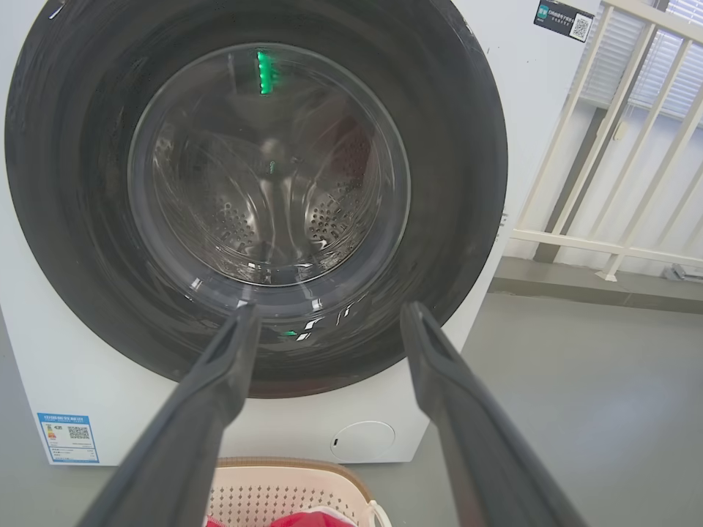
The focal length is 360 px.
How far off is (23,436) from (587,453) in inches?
40.97

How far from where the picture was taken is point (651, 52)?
1.08 meters

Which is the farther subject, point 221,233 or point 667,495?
point 667,495

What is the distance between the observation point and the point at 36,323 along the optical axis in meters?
0.39

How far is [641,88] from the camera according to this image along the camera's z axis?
113.8 centimetres

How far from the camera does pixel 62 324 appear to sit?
392 mm

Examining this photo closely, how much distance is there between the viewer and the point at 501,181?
0.36 m

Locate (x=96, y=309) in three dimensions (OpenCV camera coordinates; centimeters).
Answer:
(-27.3, 4.9, 36.3)

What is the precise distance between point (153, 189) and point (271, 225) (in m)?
0.14

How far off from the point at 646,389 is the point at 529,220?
2.239 ft

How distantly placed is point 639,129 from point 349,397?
1372 mm

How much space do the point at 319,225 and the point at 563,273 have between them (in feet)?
4.53

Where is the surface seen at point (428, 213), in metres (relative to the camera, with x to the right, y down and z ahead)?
(0.083, -0.054, 0.387)

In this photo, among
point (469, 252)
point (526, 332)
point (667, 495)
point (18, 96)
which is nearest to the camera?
point (18, 96)

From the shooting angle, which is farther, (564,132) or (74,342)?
(564,132)

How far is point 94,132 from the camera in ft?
1.00

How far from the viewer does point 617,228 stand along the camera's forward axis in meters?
1.43

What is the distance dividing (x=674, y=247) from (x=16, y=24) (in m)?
2.02

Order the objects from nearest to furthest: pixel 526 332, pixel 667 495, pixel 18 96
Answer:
1. pixel 18 96
2. pixel 667 495
3. pixel 526 332

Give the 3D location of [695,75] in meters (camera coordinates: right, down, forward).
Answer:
(1.105, -0.603, 1.128)

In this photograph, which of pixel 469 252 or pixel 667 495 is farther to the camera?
pixel 667 495

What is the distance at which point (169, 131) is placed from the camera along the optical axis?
13.55 inches

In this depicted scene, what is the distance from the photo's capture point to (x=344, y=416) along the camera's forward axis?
0.54 metres
